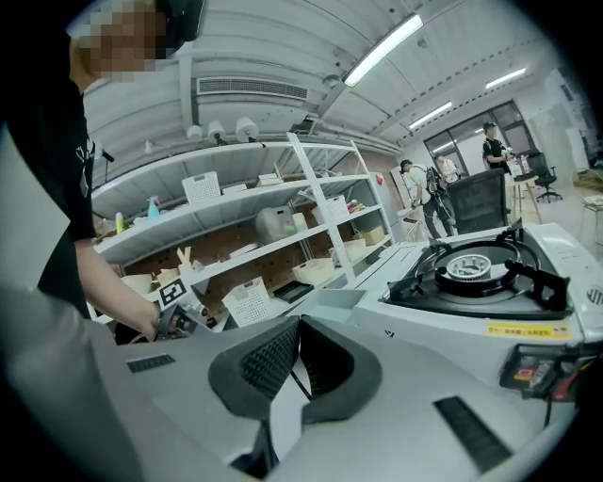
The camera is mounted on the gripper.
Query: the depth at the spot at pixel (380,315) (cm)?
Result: 15.5
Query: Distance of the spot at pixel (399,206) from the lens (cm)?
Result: 342.6
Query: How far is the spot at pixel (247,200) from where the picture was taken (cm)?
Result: 105.4
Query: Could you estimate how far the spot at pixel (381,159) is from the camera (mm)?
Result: 3454
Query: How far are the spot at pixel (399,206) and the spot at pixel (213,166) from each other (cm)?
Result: 422.4
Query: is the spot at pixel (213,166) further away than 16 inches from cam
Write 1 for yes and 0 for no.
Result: 1
